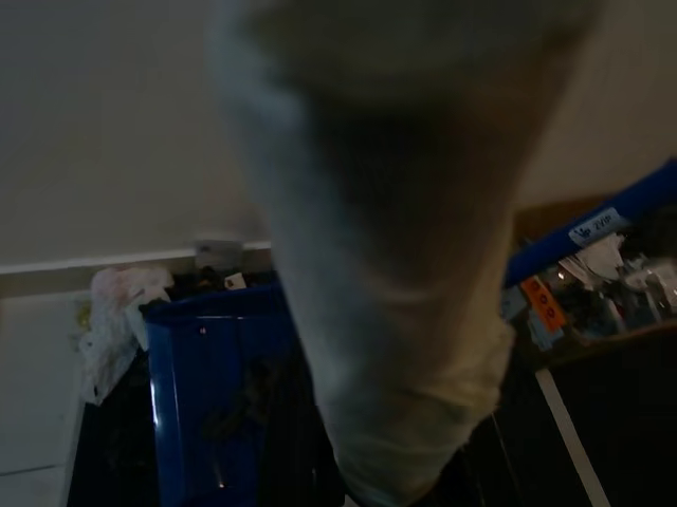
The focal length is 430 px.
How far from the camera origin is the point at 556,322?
67.0cm

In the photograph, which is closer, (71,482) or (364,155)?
(364,155)

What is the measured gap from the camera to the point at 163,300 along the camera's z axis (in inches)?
28.49

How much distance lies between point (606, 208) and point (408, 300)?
19.1 centimetres

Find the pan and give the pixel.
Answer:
(196, 359)

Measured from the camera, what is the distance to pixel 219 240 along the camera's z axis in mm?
735

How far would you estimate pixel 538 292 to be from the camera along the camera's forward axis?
694 mm

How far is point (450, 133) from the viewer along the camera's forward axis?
0.142 feet

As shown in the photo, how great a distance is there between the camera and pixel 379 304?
0.053 metres

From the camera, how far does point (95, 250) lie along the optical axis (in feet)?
2.308

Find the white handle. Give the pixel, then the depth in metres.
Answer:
[392, 264], 0.051 metres

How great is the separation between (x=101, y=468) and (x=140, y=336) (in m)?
0.195

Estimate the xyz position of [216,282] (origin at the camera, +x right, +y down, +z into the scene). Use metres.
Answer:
(-0.215, 0.054, 0.735)

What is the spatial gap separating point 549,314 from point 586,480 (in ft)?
0.889

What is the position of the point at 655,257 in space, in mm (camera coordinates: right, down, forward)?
(599, 13, 824)

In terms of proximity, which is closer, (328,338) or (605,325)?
(328,338)

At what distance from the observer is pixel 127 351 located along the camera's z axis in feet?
2.272

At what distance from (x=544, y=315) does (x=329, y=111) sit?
735 mm

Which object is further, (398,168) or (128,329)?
(128,329)
